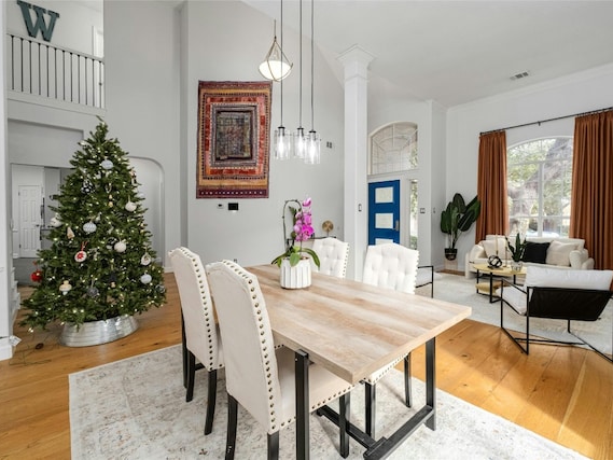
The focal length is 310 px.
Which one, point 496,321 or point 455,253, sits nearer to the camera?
point 496,321

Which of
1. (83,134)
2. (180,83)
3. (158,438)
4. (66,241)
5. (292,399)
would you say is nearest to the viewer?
(292,399)

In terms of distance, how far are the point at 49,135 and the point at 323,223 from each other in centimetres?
495

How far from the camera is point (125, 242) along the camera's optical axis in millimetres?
2861

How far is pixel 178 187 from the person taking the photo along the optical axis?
19.4 ft

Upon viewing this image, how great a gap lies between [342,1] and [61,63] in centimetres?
453

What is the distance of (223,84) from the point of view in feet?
18.6

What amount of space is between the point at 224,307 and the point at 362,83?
3588mm

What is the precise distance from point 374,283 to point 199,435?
137 cm

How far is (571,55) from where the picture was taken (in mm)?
3886

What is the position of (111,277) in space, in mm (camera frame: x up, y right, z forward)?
(-416, -1708, 2785)

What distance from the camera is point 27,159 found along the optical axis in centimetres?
468

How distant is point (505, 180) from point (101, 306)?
19.5 feet

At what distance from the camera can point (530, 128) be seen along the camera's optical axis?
493 cm

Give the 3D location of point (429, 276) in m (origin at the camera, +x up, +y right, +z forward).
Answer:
(-0.57, 1.51, 3.70)

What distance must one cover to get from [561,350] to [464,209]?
3578 mm

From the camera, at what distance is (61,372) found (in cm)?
230

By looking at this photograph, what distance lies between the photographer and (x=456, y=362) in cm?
231

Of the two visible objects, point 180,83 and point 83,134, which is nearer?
point 83,134

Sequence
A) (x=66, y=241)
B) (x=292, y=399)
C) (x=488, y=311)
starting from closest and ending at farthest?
(x=292, y=399) < (x=66, y=241) < (x=488, y=311)

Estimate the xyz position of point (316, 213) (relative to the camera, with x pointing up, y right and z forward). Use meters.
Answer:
(0.36, 0.23, 6.84)

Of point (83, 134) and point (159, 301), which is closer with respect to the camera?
point (159, 301)

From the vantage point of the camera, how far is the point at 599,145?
4187mm
